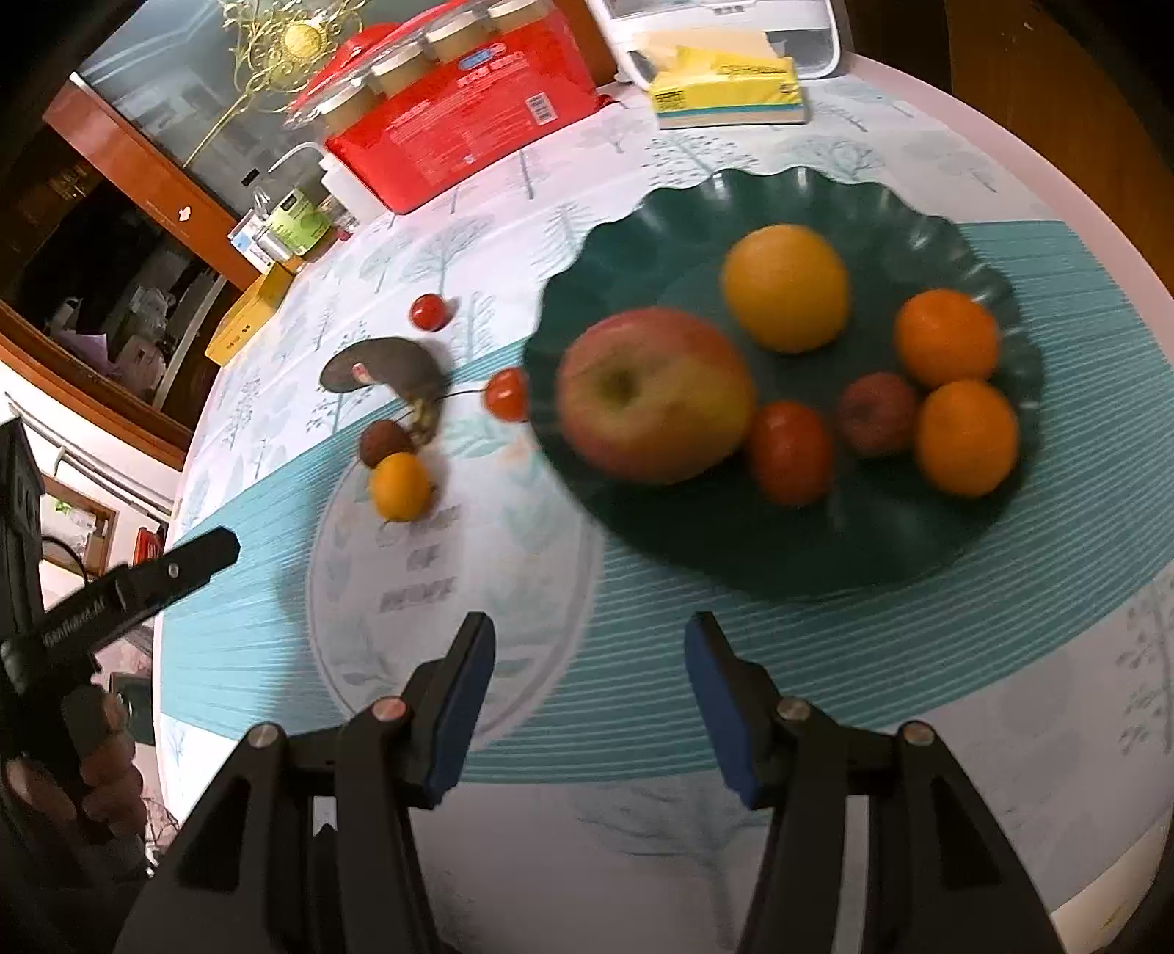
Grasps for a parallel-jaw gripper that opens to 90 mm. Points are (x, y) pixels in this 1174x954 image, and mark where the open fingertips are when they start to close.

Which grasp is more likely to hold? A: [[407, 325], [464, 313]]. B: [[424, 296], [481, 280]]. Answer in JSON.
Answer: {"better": "A", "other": "misses"}

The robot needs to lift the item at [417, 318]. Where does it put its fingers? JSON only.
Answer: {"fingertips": [[409, 329], [462, 299]]}

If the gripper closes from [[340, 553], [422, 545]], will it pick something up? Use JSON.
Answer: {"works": false, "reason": "misses"}

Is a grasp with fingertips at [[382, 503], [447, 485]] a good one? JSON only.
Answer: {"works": true}

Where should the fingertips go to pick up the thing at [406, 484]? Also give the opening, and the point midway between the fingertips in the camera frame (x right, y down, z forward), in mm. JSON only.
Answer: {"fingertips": [[407, 547], [417, 448]], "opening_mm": 59, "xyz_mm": [-95, -6, 227]}

